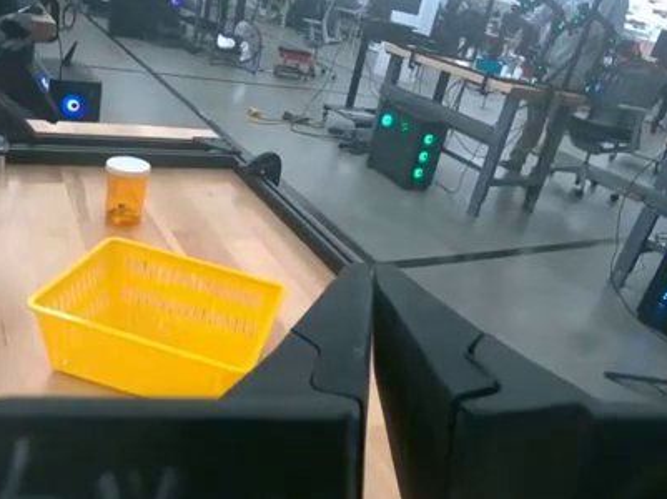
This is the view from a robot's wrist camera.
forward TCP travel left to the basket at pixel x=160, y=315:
0.284 metres
